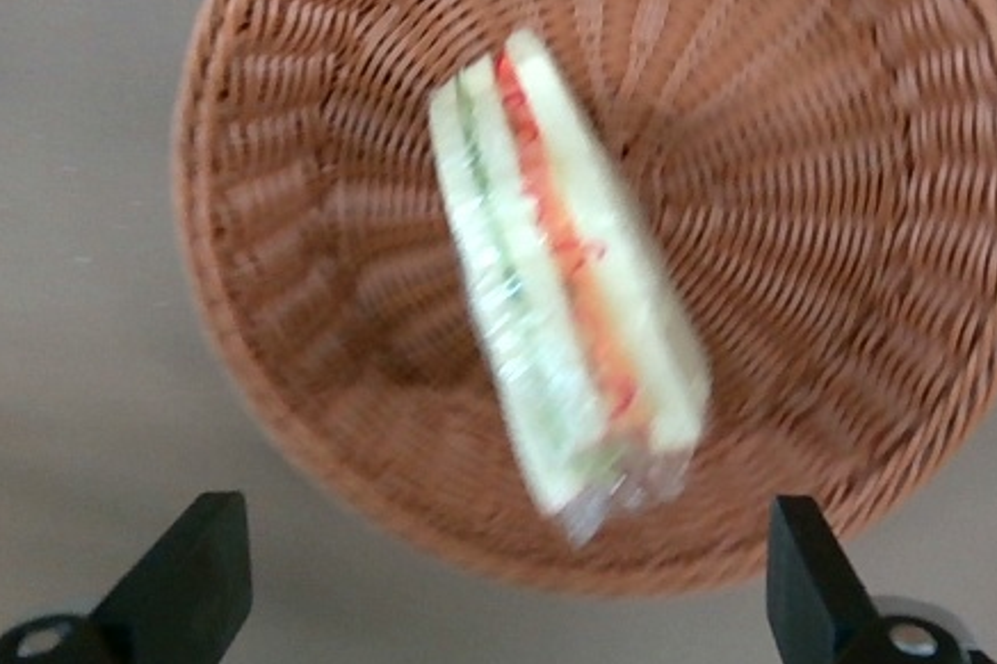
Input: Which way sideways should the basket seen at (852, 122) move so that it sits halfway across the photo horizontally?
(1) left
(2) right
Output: 1
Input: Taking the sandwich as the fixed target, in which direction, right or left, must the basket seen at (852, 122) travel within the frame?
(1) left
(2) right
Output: 1
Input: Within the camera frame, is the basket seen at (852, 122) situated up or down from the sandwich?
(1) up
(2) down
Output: 1
